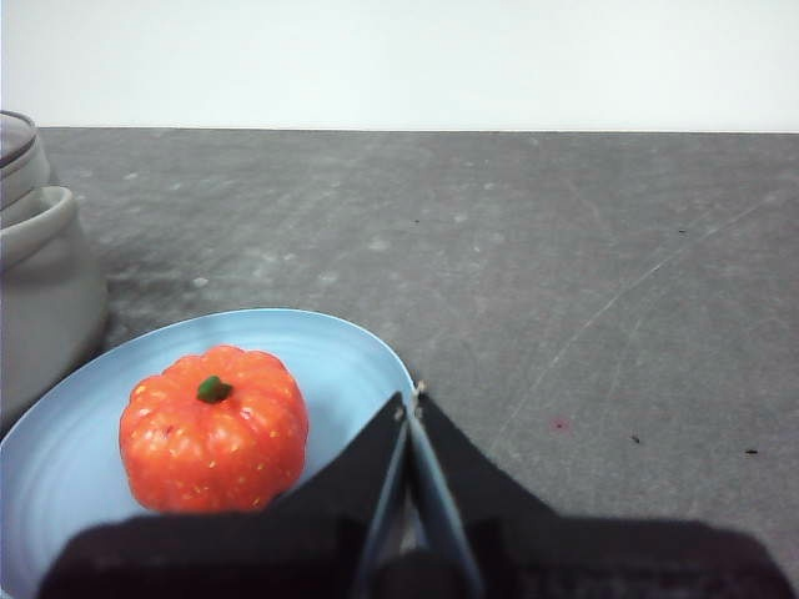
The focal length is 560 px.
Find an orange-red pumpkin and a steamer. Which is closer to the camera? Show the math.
Orange-red pumpkin: pixel (214, 431), depth ≈ 22.8 cm
Steamer: pixel (38, 287), depth ≈ 28.6 cm
Comparison: 22.8 < 28.6
Answer: orange-red pumpkin
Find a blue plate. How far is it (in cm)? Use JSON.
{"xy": [351, 362], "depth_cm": 33.3}
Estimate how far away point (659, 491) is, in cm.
25.7
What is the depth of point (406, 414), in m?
0.114
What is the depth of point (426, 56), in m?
0.713
